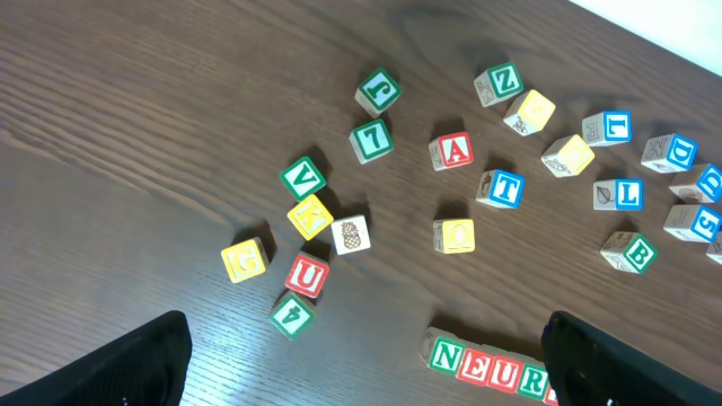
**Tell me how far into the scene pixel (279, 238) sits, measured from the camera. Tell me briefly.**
The camera is 0.346 m from pixel (279, 238).

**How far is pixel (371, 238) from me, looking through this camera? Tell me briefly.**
Maybe 0.358 m.

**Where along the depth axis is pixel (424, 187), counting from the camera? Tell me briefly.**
It's roughly 0.366 m from the lens.

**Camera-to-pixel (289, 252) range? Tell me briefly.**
Around 0.347 m.

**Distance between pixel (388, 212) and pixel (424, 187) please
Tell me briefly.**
0.044 m or so.

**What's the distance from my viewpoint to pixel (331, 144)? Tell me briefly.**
Roughly 0.355 m.

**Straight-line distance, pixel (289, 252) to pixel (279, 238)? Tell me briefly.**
My estimate is 0.016 m.

